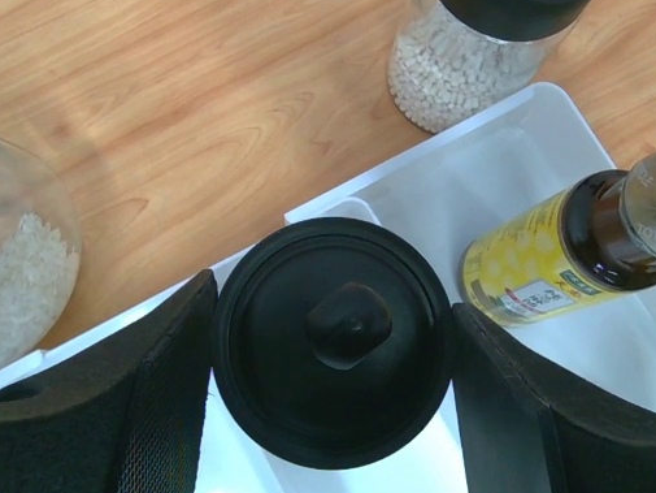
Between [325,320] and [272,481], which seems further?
[272,481]

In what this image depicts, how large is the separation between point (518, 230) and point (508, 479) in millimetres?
115

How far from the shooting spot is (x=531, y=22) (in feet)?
0.603

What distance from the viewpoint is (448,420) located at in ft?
0.805

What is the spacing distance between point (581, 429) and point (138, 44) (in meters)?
0.274

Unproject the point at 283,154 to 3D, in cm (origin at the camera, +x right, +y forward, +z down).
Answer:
(-2.1, 27.0, -4.4)

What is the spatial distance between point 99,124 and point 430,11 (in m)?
0.162

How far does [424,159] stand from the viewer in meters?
0.236

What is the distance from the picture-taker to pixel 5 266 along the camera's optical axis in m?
0.195

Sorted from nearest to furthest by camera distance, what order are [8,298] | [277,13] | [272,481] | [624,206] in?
[624,206], [8,298], [272,481], [277,13]

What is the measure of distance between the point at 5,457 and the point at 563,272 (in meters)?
0.153

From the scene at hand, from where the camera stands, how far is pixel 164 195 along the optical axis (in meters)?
0.263

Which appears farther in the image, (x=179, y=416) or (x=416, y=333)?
(x=416, y=333)

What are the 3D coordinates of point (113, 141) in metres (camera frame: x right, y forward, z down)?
(-0.101, 0.267, -0.050)

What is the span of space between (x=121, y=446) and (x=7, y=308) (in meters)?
0.157

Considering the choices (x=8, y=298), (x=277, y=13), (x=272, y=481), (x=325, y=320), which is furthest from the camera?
(x=277, y=13)

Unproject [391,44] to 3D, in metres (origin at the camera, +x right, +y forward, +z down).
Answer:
(0.033, 0.286, -0.104)

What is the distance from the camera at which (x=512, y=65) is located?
21.1 centimetres

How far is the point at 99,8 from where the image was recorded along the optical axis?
0.280 meters

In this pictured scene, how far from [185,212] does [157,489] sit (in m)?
0.194

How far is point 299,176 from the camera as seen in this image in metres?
0.268

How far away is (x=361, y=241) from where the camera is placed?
0.142 m

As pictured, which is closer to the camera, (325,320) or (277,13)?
(325,320)
